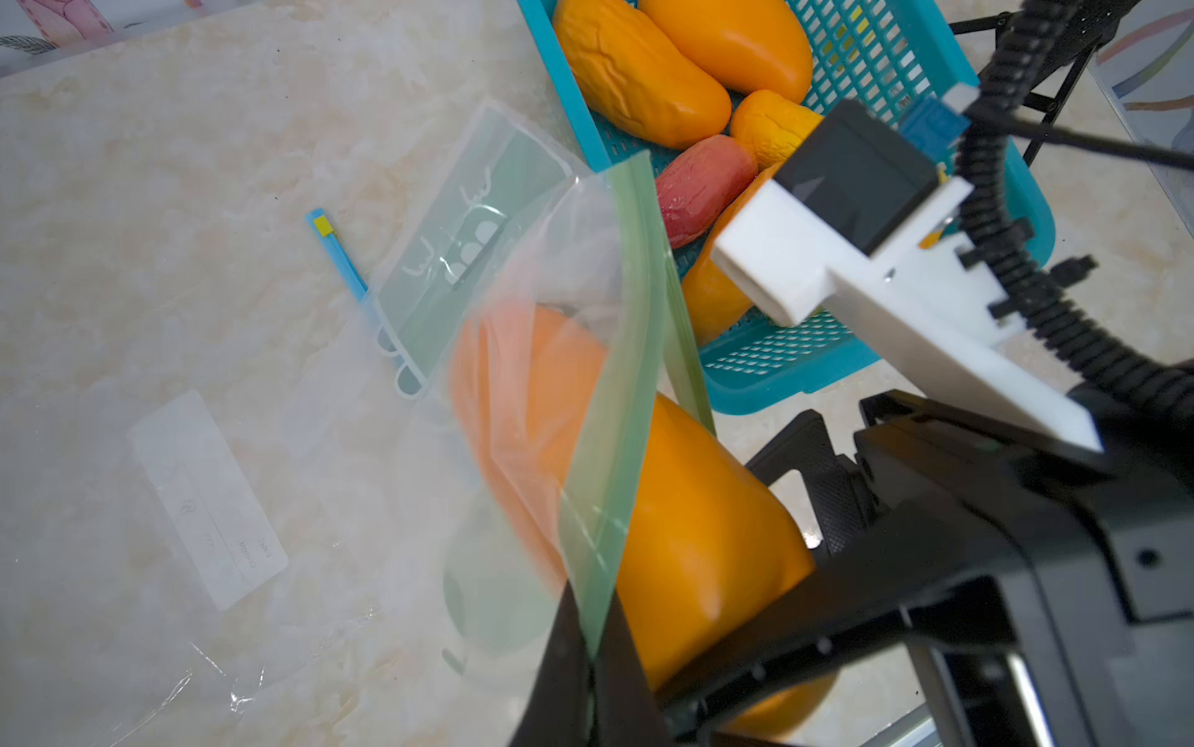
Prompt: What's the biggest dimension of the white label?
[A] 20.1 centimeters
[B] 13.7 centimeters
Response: B

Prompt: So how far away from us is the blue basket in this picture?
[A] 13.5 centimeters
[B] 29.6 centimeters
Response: B

